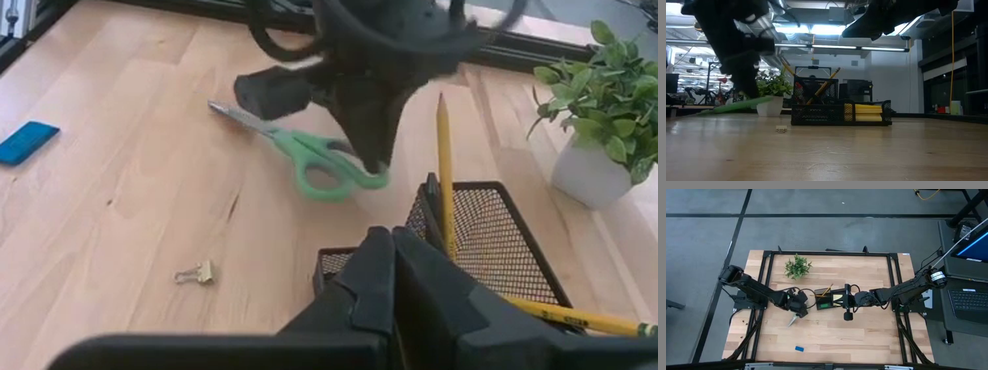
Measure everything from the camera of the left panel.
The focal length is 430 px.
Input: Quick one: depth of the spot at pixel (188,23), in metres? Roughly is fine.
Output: 0.51 metres
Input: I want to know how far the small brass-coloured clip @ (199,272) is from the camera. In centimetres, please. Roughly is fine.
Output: 29 centimetres
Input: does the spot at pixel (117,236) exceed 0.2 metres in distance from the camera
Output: yes
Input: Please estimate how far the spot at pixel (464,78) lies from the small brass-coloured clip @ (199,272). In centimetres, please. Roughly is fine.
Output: 39 centimetres
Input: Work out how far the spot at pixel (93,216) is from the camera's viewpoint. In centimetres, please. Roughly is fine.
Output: 31 centimetres
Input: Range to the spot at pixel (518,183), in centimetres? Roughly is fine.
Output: 40 centimetres
